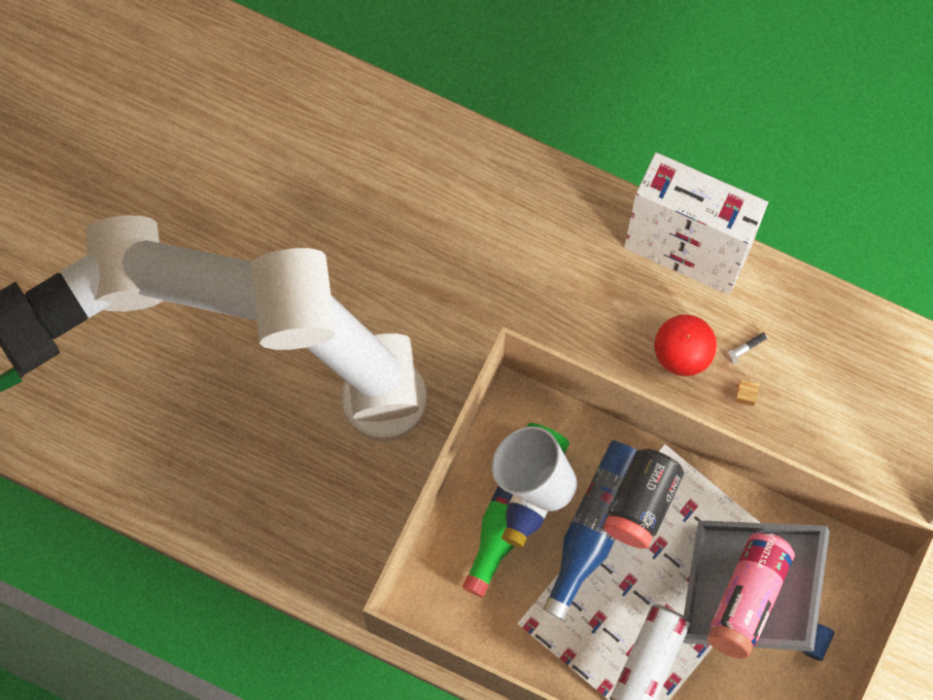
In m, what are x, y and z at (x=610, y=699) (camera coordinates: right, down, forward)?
(0.178, 0.432, 3.138)

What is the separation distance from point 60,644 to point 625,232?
96.4 cm

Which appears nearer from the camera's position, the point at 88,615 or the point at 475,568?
the point at 475,568

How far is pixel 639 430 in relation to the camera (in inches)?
131.48

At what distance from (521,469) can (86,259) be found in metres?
0.611

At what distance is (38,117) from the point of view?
11.325ft

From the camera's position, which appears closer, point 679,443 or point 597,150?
point 679,443

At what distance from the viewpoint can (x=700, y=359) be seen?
129.97 inches

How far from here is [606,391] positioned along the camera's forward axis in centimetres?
323.8

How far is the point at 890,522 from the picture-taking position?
3.195 m

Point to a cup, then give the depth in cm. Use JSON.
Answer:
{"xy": [535, 469], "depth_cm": 320.4}

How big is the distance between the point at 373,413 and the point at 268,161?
43.0cm

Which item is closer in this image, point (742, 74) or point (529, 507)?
point (529, 507)

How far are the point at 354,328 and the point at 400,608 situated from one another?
1.552ft

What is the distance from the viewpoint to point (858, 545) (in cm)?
330.1

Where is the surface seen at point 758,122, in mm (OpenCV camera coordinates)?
(511, -399, 4441)

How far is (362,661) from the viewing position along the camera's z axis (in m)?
4.196

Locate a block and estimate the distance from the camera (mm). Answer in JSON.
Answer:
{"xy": [746, 393], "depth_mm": 3330}

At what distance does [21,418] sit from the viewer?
131.65 inches
